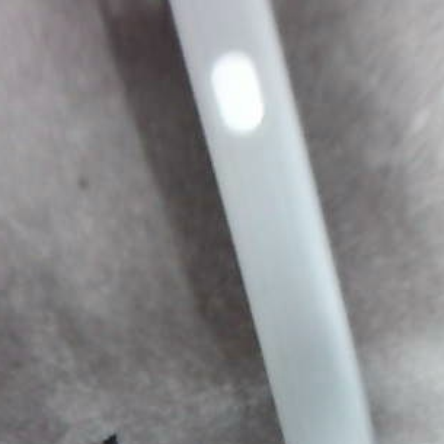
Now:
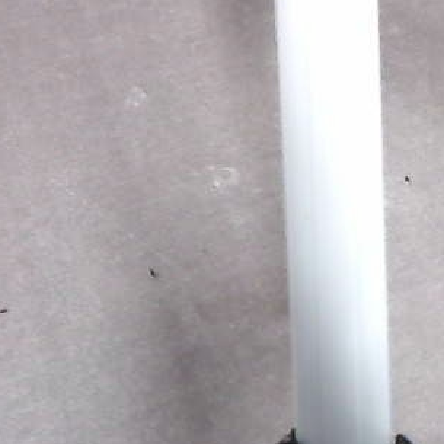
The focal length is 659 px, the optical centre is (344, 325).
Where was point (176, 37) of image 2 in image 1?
out of view
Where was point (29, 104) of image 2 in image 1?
out of view
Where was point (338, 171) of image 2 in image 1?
moved
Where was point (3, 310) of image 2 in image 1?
out of view
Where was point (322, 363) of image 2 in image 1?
moved
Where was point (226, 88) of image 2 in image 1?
out of view
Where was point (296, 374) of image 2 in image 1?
moved
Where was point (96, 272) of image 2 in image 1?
out of view
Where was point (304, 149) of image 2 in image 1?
moved
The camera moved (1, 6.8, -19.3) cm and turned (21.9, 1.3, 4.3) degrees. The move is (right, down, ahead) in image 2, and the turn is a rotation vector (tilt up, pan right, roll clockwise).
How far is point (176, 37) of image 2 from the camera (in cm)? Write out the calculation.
Same point in image 1: out of view, so can't triangulate
Estimated depth ≈ 39.0 cm
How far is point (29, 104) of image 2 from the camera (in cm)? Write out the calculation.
Same point in image 1: out of view, so can't triangulate
Estimated depth ≈ 36.8 cm
